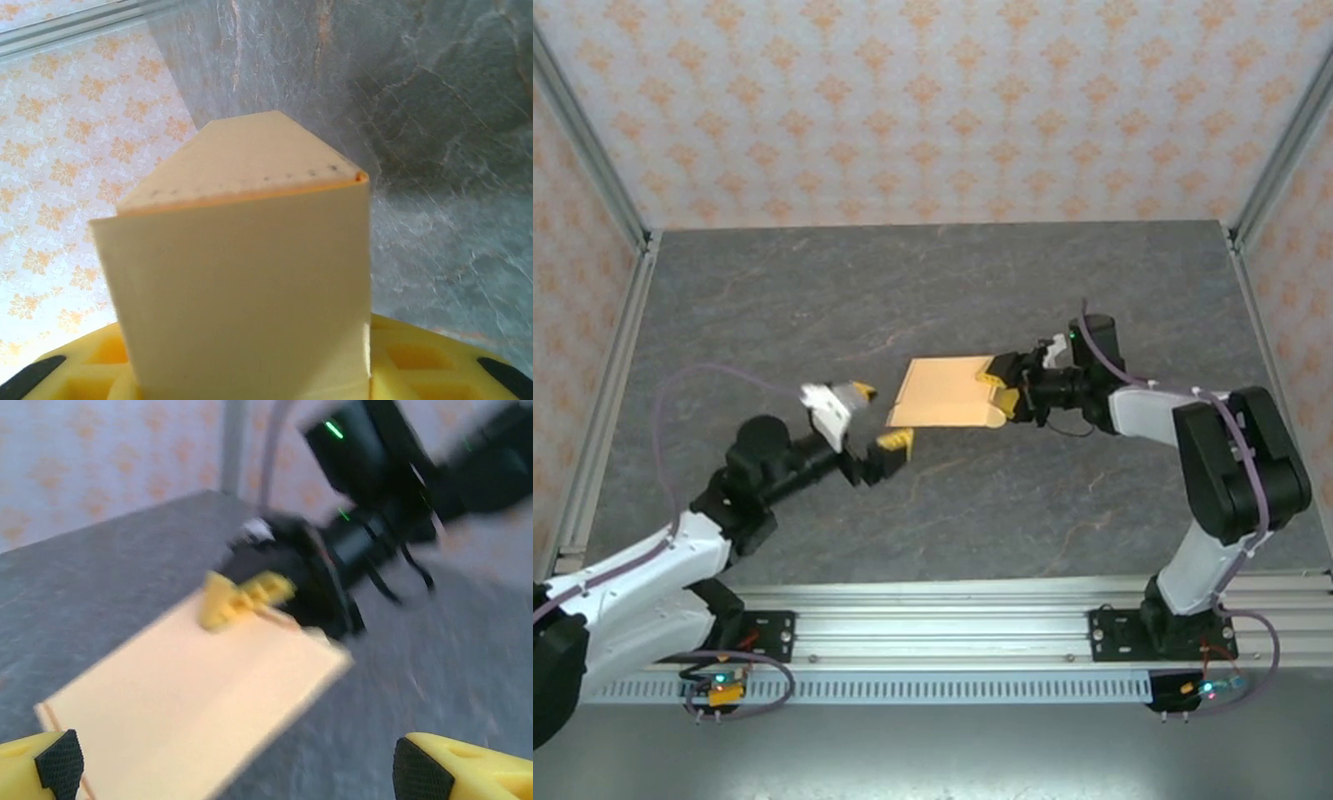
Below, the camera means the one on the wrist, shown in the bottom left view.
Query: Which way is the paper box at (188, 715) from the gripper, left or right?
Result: left
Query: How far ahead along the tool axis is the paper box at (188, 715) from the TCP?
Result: approx. 9.4 cm
